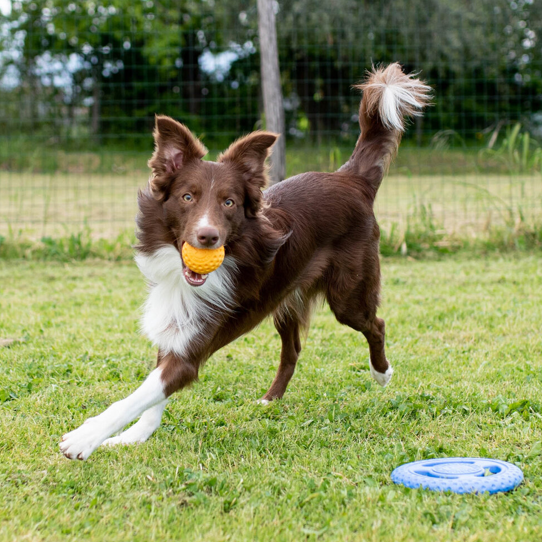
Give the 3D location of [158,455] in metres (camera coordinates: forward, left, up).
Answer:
(3.18, 0.53, -0.87)

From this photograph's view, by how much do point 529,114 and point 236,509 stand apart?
11.0 metres

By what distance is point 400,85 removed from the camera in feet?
14.0

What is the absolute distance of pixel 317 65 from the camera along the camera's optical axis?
373 inches

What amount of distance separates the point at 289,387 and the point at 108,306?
2.41 m

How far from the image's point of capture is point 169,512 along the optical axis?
102 inches

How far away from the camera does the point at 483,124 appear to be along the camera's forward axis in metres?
13.3

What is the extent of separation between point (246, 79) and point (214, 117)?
1.65m

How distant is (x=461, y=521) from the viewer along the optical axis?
2.50 m

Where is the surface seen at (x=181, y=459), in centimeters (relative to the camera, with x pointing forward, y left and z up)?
(313, 42, -87)

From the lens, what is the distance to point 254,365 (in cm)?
458

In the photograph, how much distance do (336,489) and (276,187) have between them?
1.89 metres

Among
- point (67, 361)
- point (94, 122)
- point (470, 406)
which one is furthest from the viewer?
point (94, 122)

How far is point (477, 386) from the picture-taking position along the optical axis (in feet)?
13.1

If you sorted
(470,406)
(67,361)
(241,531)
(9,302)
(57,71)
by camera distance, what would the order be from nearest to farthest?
(241,531), (470,406), (67,361), (9,302), (57,71)

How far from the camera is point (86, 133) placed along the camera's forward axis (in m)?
13.6

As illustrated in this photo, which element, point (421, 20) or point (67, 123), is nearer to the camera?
point (67, 123)

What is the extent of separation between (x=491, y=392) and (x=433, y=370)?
50cm

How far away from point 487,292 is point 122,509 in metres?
4.69

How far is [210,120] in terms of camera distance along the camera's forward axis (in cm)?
1069

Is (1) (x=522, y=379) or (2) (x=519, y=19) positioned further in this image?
(2) (x=519, y=19)

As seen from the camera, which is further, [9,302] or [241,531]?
[9,302]

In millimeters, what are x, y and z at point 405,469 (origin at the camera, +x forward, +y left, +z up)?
(2874, -572, -842)
